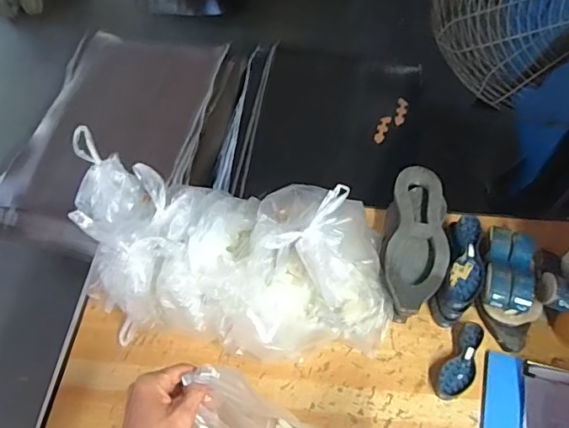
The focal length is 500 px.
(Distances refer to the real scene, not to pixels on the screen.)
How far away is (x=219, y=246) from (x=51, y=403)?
1.258ft

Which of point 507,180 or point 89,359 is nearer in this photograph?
point 89,359

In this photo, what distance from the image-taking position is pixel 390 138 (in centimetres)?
171.3

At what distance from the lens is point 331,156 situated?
5.401ft

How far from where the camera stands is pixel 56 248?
1.66 meters

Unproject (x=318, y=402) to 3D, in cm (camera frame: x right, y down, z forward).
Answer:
(5.6, 30.9, 82.8)

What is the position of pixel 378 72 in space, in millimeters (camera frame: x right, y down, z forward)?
(344, -517, 1851)

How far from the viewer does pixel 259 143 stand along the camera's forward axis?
1.69m

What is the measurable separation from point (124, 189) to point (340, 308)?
42.9 cm

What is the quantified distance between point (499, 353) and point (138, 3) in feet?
7.59

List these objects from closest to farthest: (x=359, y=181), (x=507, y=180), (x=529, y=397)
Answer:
1. (x=529, y=397)
2. (x=359, y=181)
3. (x=507, y=180)

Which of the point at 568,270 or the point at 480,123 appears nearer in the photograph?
the point at 568,270

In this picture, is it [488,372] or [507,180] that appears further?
[507,180]

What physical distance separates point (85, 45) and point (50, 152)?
22.94 inches

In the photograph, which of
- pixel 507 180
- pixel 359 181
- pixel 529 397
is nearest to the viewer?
pixel 529 397

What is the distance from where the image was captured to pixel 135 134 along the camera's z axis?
1.83m

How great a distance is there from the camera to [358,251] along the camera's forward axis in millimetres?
834

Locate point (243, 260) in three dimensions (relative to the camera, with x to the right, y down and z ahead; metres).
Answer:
(-0.068, 0.078, 0.841)

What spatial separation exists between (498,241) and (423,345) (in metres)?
0.23

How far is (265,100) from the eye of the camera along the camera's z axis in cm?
179.3

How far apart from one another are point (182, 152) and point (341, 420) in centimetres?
112.3

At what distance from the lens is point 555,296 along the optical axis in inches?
31.62

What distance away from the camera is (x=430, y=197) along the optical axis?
3.040 ft
